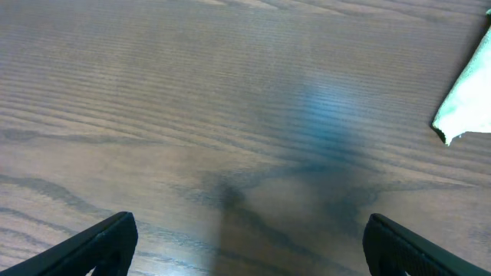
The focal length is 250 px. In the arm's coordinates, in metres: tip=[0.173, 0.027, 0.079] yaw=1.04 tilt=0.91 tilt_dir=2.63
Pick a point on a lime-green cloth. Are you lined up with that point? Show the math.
Lime-green cloth: at (462, 117)
Spot straight below the gripper: (249, 242)
Error right in the image ≈ 0.181 m
Error up in the image ≈ 0.098 m
Image right, in the arm's axes = (cos(yaw), sin(yaw)) = (cos(1.04), sin(1.04)) = (0.506, 0.862)
Image up, in the arm's axes = (-sin(yaw), cos(yaw)) = (-0.862, 0.506)
Move = error right × image right + error up × image up = 0.181 × (0.506, 0.862) + 0.098 × (-0.862, 0.506) = (0.007, 0.206) m
Target = tip + move = (0.173, 0.027) + (0.007, 0.206) = (0.180, 0.233) m
Distance to move = √(0.007² + 0.206²) = 0.206 m
Lined up (within 0.02 m)? 0.206 ≥ 0.02, so no
